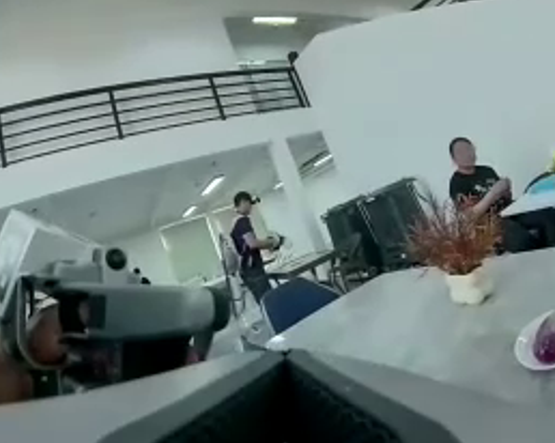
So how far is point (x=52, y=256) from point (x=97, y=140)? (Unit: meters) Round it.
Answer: 4.68 m
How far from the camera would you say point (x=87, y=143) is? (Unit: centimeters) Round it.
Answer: 406 cm
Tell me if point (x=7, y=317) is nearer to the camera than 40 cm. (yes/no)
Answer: yes
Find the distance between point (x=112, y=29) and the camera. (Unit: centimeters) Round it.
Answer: 435 cm
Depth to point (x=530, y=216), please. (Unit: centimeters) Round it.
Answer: 178 cm
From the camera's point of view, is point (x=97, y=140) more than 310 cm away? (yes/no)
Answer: yes
